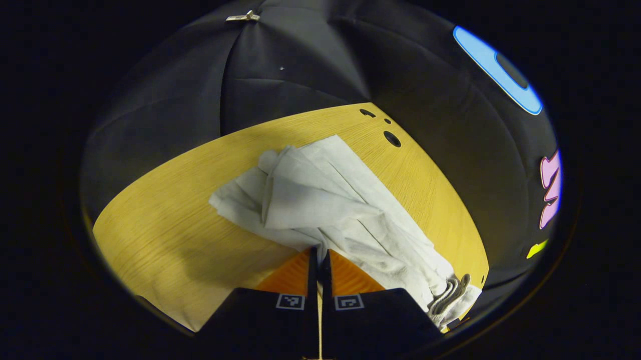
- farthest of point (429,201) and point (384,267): Point (429,201)
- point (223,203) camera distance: 12.9 cm
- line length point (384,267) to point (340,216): 8.3 cm
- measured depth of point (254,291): 6.0 cm
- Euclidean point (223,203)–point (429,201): 35.7 cm
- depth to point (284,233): 13.4 cm
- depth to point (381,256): 14.7 cm
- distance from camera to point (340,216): 16.0 cm
